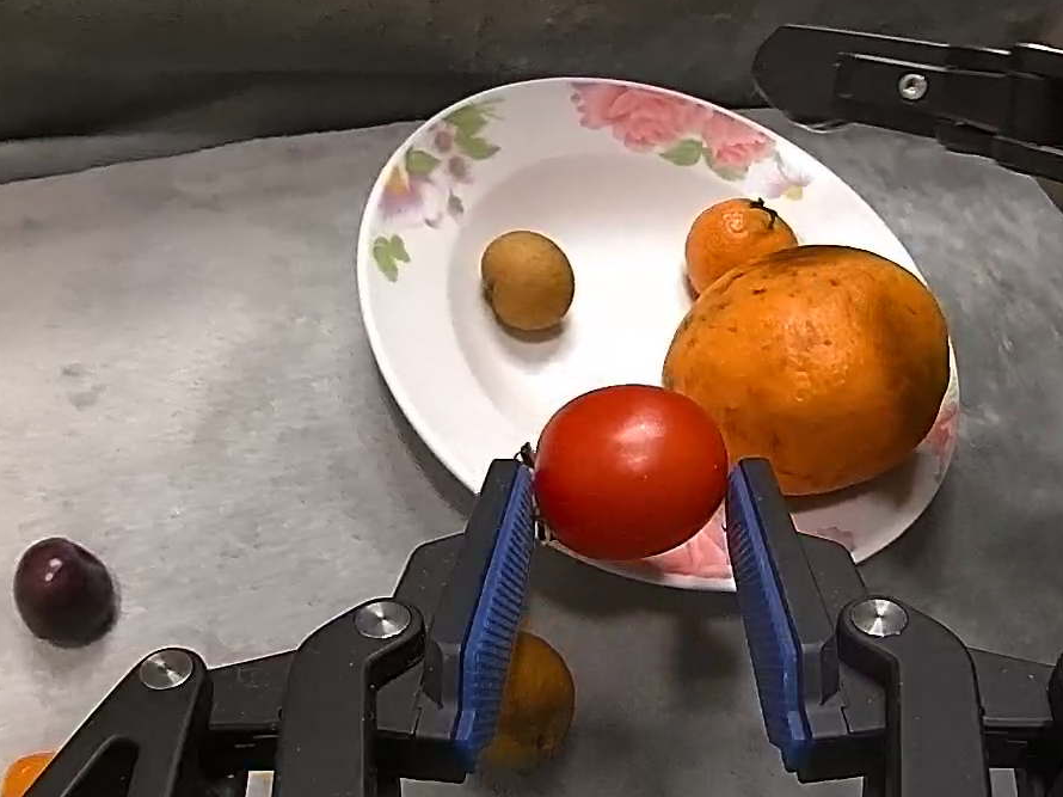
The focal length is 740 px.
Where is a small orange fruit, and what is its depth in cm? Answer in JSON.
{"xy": [532, 699], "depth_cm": 12.4}
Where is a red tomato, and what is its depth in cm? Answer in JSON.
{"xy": [632, 472], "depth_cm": 11.3}
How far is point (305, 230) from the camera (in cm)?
20.8
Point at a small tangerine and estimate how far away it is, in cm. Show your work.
Pixel: (738, 239)
Endpoints: (685, 263), (777, 214)
Size in pixels = √((777 - 685)² + (263 - 214)²) = 104 px
True size ≈ 3.3 cm
Distance = focal length · true size / size in pixels = 740 · 3.3 / 104 = 23.5 cm
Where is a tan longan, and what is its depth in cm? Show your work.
Pixel: (528, 281)
Endpoints: (523, 231), (532, 341)
Size in pixels = √((532 - 523)² + (341 - 231)²) = 110 px
True size ≈ 3.1 cm
Distance = focal length · true size / size in pixels = 740 · 3.1 / 110 = 20.9 cm
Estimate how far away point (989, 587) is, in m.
0.195
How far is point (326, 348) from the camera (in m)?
0.186
